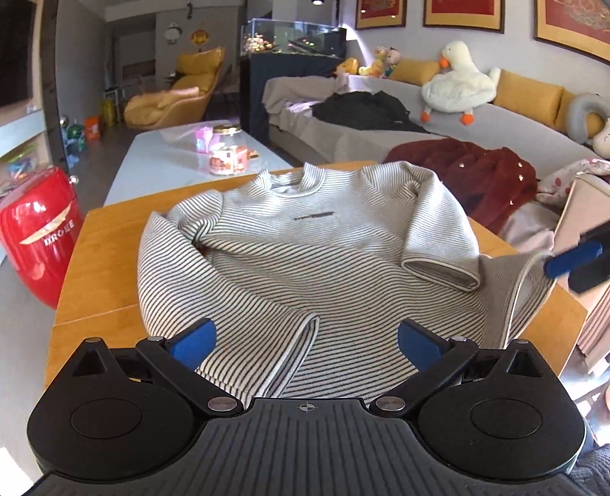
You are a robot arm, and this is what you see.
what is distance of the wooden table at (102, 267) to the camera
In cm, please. 27.8 cm, roughly.
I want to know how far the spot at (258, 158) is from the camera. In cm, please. The camera is 95.1 cm from the spot at (258, 158).
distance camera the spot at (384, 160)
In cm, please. 115.2 cm or so.
